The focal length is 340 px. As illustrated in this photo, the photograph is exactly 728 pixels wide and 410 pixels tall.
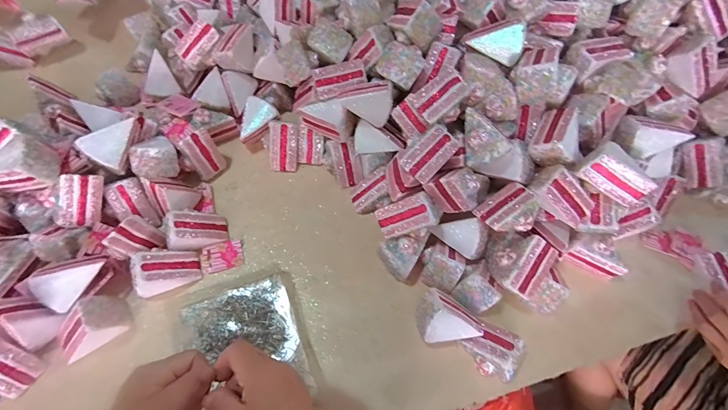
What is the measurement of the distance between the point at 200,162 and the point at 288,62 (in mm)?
240

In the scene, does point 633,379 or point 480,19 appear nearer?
point 480,19

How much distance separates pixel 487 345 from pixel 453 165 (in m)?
0.273

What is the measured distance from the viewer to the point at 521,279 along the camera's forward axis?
49.8 centimetres

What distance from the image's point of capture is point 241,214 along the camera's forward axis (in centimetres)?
62.8

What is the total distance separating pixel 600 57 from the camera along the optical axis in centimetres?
57.0

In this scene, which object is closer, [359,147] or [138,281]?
[138,281]

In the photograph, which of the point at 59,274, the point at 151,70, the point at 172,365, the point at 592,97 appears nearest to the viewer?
the point at 172,365

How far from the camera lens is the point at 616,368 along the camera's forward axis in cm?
76.9

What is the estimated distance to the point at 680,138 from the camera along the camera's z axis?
22.11 inches

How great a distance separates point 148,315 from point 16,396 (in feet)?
0.627

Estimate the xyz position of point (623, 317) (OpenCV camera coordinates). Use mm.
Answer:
(443, 191, 575)

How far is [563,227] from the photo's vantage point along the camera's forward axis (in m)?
0.562

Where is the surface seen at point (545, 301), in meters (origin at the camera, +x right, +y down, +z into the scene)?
(0.287, 0.153, 0.533)

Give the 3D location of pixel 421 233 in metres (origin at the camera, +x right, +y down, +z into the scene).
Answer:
(0.091, 0.045, 0.530)

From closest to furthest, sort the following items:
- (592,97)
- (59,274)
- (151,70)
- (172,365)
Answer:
(172,365) → (59,274) → (592,97) → (151,70)

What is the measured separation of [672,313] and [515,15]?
1.900ft

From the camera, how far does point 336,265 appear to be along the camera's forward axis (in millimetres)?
589

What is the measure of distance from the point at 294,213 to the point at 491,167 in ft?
1.183

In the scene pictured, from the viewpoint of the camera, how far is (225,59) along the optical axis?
65.8cm

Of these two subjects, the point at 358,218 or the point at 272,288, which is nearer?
the point at 272,288

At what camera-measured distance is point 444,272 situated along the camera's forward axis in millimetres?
532

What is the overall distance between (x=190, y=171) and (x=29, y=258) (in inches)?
10.54
